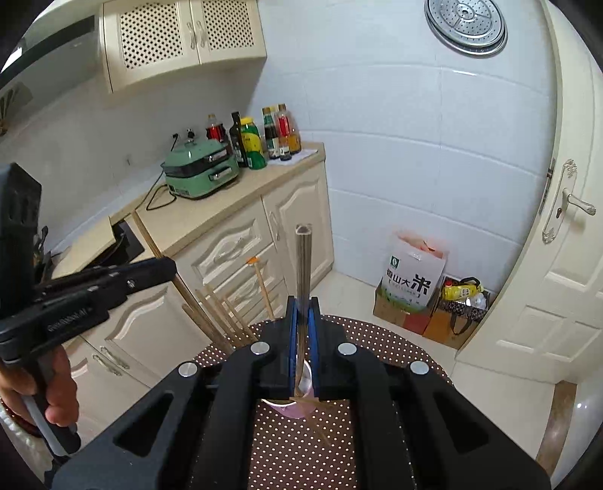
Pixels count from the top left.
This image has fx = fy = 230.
Check which of the grey metal chopstick at column 303, row 264 and pixel column 452, row 75 is farther from the camera.

Pixel column 452, row 75

Distance, the grey metal chopstick at column 303, row 264 to pixel column 309, row 399? Roughly is fine.

About 254 millimeters

How far is pixel column 444, row 295 from where the picture was taken? Roughly is fine.

About 864 millimeters

Using depth, how far is pixel column 325, row 150 from pixel column 452, row 75? Roughly is fine.

About 666 millimeters

Is pixel column 216, row 254 at less than 540 millimeters from the camera? Yes or no?

No

